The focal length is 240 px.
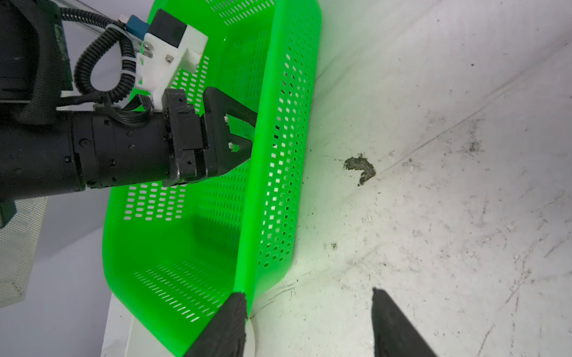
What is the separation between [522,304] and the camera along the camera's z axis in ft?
0.471

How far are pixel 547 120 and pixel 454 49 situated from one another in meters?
0.082

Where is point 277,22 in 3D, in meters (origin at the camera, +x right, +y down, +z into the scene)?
(-0.006, -0.116, 0.187)

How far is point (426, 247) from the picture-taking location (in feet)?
0.590

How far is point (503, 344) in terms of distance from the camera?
148 mm

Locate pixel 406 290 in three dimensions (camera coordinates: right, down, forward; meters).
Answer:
(0.094, 0.082, 0.186)

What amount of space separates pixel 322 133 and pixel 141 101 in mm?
164

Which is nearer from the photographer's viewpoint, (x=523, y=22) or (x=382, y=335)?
(x=382, y=335)

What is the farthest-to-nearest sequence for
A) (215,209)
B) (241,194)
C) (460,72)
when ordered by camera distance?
(215,209) > (241,194) > (460,72)

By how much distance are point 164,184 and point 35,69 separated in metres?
0.104

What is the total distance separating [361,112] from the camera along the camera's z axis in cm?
22.7

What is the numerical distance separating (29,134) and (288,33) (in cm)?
18.4

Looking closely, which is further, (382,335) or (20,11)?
(20,11)

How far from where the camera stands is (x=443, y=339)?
0.550 ft

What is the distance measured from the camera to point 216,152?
7.79 inches

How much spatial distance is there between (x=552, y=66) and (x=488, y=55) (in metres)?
0.038

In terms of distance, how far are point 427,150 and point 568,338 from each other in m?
0.130

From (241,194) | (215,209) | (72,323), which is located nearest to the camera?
(241,194)

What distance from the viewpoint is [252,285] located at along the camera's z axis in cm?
18.2

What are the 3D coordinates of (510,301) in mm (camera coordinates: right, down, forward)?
(144, 74, 147)

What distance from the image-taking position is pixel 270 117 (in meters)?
0.186

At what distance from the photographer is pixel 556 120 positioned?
0.141 meters

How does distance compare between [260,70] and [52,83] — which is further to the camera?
[260,70]
